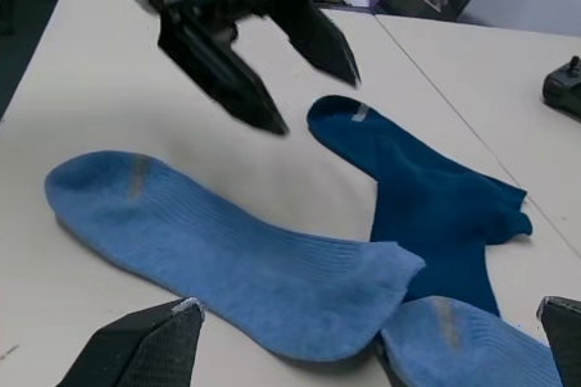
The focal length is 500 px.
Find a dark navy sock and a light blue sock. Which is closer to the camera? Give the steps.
Dark navy sock: at (440, 208), depth ≈ 34.4 cm
Light blue sock: at (312, 296), depth ≈ 26.9 cm
Compare the depths: 26.9 < 34.4
Closer: light blue sock
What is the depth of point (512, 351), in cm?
25.9
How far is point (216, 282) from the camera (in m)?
0.274
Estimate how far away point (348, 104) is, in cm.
45.7
